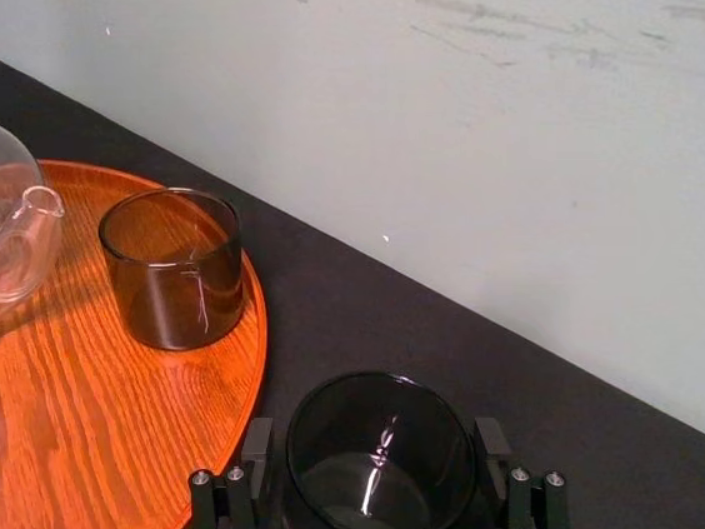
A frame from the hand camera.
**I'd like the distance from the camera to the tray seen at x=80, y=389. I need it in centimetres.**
23.2 cm

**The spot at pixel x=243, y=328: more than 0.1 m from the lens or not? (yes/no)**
yes

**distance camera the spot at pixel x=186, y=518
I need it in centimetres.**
18.2 cm

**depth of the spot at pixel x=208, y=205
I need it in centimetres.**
27.1 cm

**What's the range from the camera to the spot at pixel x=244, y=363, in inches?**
10.1 in

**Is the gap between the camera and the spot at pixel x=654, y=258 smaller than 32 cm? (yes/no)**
yes

